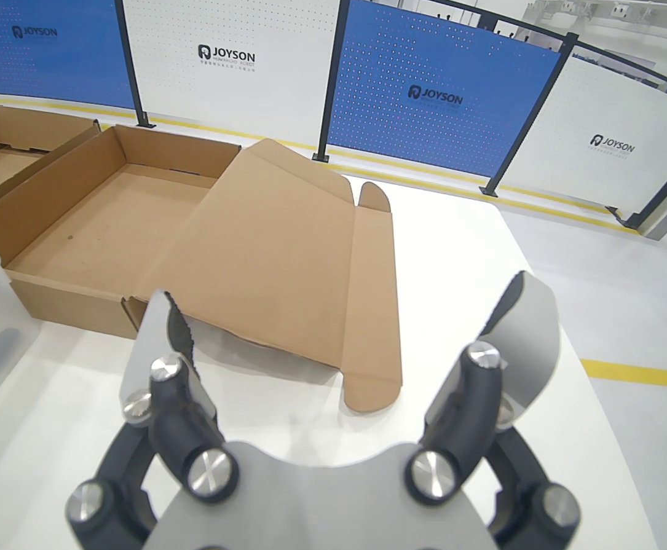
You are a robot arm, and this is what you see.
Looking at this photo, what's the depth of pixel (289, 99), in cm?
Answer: Roughly 221.1 centimeters from the viewpoint.
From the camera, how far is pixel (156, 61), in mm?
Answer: The camera is 2049 millimeters from pixel (156, 61).
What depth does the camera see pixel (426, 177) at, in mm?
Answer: I'd say 2506 millimeters.
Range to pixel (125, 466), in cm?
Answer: 6.9 centimeters or so.
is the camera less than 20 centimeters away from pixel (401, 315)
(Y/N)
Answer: N.
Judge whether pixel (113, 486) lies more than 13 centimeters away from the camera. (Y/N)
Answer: N.
